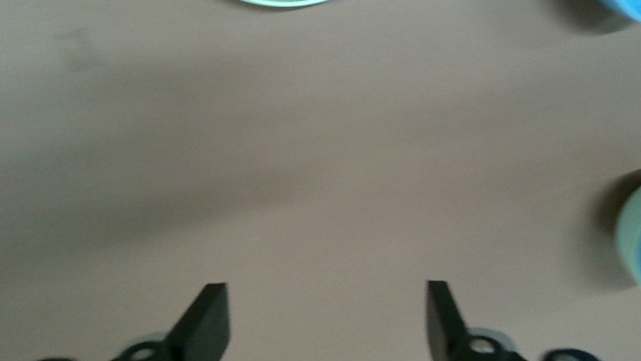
**Distance of the green bowl located at x=637, y=227 from the gripper fingertips, in cm?**
36.4

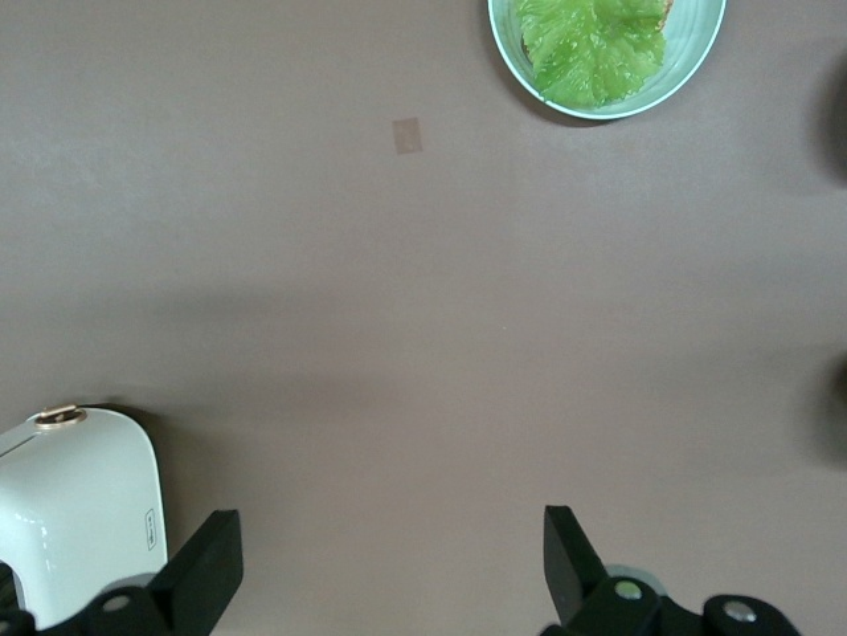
**Distance of the white appliance located at x=72, y=510 from the gripper fingertips, in cm?**
37.4

